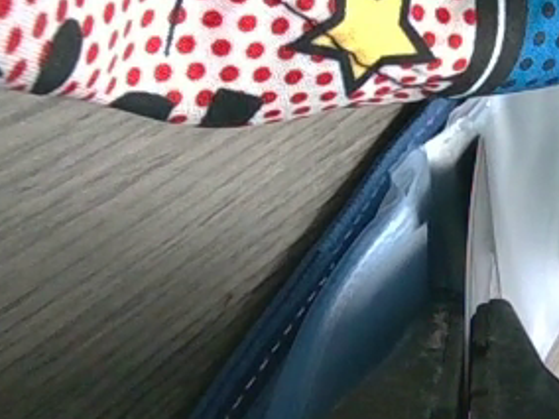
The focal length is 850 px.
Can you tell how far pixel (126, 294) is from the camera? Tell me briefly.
Close to 0.100 metres.
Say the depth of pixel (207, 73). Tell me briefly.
0.095 metres, roughly.
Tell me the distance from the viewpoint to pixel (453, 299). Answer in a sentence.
It's 0.131 metres away.
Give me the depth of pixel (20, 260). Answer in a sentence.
The camera is 0.088 metres from pixel (20, 260).
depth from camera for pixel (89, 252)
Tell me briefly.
0.094 metres.
